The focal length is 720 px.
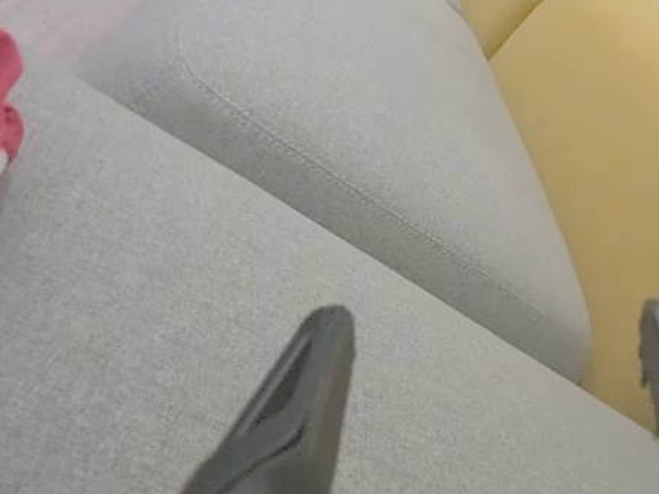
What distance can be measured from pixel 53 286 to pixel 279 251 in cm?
14.5

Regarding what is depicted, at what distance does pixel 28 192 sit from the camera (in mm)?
330

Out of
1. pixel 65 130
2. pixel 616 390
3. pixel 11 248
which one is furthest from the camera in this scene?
pixel 616 390

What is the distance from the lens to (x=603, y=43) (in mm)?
1237

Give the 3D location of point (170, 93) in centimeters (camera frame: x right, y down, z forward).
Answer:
(-12.3, -12.2, 61.8)

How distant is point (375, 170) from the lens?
67.3 centimetres

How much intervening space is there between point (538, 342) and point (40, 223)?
54.6 centimetres

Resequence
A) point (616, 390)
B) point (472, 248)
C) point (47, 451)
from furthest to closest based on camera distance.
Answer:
point (616, 390) > point (472, 248) > point (47, 451)

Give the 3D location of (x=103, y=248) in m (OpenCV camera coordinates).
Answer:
(-0.092, 0.001, 0.330)

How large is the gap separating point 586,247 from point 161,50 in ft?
1.982

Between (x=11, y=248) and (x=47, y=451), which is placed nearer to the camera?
(x=47, y=451)

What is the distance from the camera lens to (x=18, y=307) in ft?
0.921

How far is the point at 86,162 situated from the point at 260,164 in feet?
0.863

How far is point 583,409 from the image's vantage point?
0.518 meters

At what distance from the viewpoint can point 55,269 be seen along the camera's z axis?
30.5 cm

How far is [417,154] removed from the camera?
72.9 centimetres

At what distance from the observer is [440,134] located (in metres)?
0.802

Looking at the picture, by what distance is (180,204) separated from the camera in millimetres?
396

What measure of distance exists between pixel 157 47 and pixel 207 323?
0.384 metres

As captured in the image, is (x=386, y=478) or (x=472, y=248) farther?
(x=472, y=248)

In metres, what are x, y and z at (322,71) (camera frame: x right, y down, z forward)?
(-0.004, -0.169, 0.715)

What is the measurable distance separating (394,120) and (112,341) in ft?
1.646
